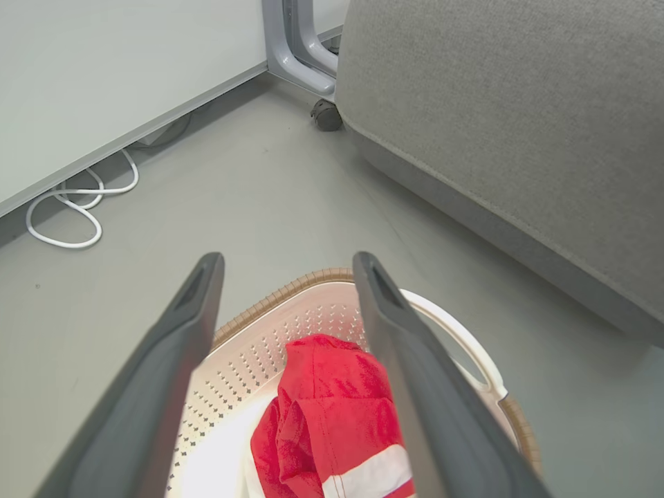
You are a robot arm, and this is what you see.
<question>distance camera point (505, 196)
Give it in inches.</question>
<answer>approximately 15 inches</answer>
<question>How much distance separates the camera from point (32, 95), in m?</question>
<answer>approximately 0.38 metres</answer>
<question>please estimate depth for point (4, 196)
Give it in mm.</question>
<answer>approximately 425 millimetres</answer>
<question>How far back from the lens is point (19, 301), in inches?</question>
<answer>approximately 17 inches</answer>
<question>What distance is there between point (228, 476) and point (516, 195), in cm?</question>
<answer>approximately 42 centimetres</answer>
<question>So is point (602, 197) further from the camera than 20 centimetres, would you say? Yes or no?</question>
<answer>yes</answer>
